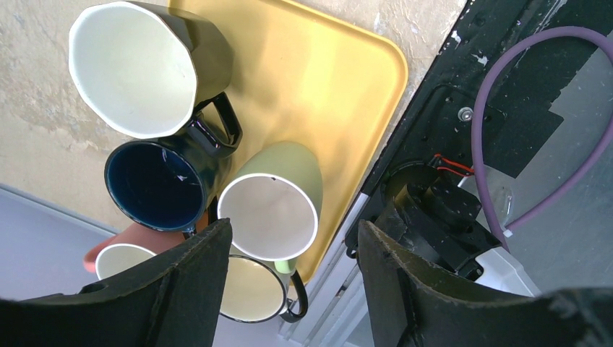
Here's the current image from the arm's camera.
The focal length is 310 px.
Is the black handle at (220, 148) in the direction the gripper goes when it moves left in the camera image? yes
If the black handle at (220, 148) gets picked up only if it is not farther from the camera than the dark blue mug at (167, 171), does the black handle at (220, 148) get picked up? yes
